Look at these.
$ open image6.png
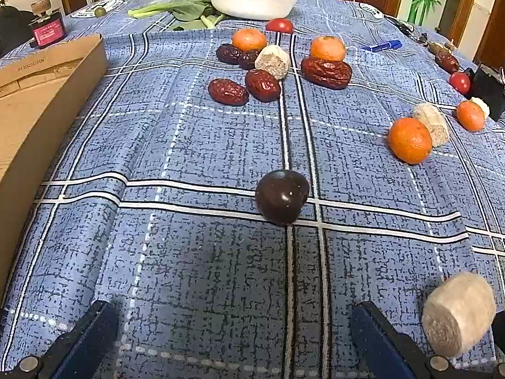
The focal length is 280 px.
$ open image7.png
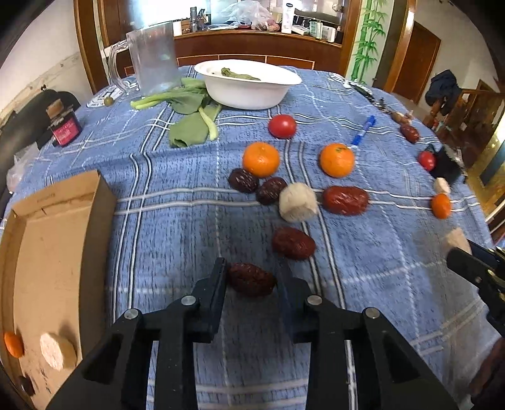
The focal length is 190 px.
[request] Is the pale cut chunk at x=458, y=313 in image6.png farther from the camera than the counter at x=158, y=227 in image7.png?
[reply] No.
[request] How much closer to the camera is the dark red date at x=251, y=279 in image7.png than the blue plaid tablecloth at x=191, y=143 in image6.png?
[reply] 6.0 cm.
